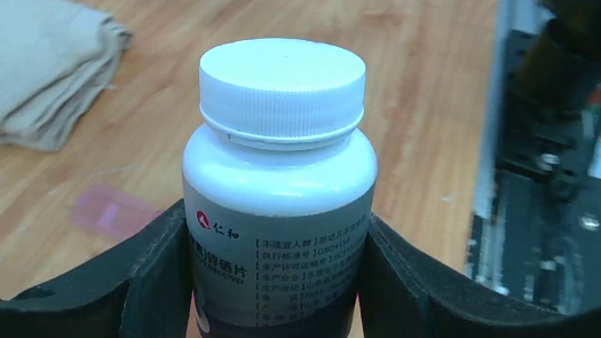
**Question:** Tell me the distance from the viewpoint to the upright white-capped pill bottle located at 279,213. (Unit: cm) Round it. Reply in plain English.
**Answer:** Somewhere near 10 cm.

